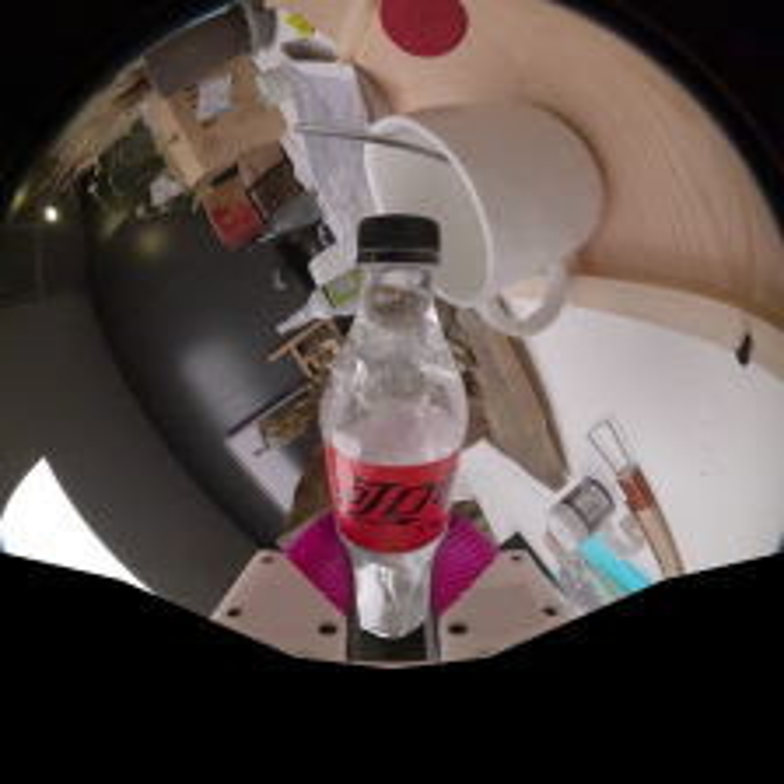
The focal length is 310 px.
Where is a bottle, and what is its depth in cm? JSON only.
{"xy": [393, 404], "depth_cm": 8.3}
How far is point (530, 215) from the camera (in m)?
0.079
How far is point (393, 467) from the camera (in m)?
0.085
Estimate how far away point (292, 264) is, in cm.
188.1
